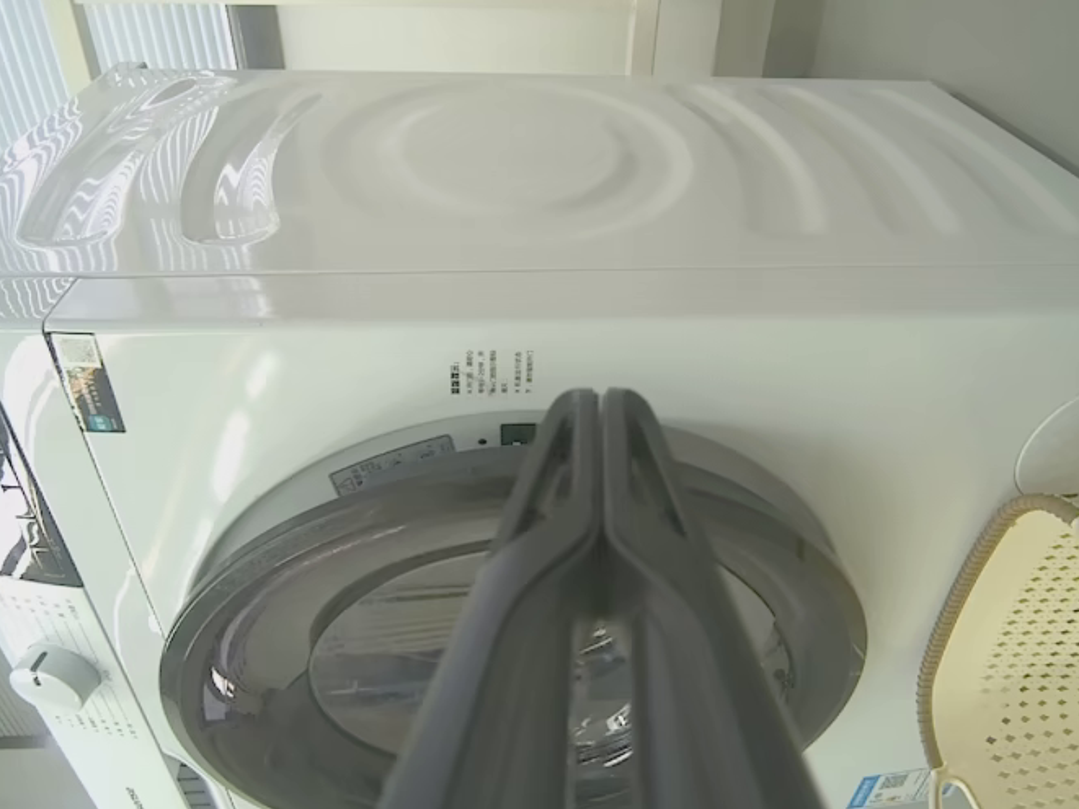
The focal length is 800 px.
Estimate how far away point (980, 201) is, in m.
0.59
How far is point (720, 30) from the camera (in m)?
1.40
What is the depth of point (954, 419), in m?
0.51
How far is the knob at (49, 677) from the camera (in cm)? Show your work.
Actual size ≈ 5.9 cm
Endpoints: (18, 661), (89, 697)
Size in the image = sqrt((89 - 18)^2 + (697 - 661)^2) = 80 px
Depth = focal length * actual size / size in the image = 800 * 5.9 / 80 = 59.0 cm
